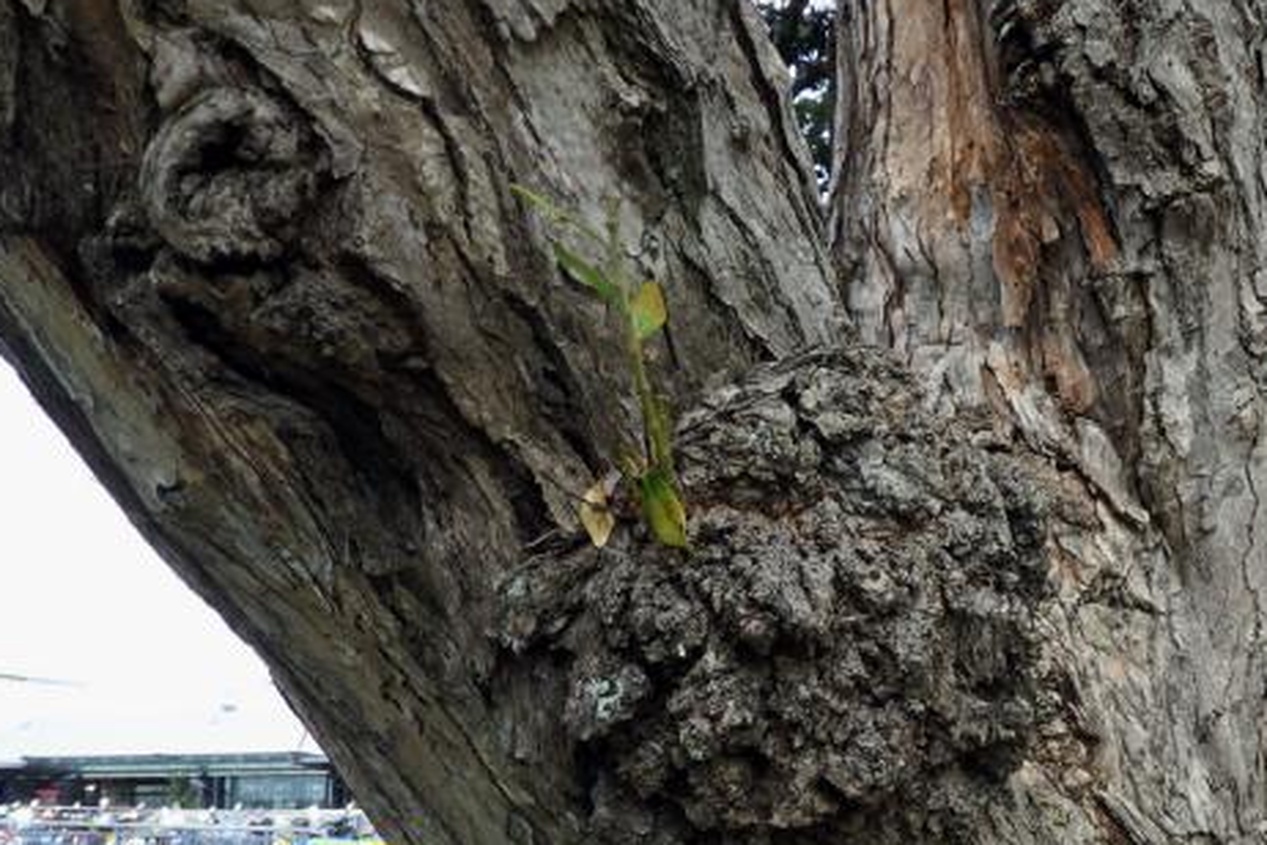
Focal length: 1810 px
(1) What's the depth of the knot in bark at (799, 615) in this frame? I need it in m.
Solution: Roughly 1.09 meters.
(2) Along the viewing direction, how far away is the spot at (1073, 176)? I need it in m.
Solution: Approximately 1.53 meters.
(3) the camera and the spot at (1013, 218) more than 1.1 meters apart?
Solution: Yep.
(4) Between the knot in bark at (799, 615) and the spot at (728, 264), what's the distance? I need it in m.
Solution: Best guess: 0.28 meters.
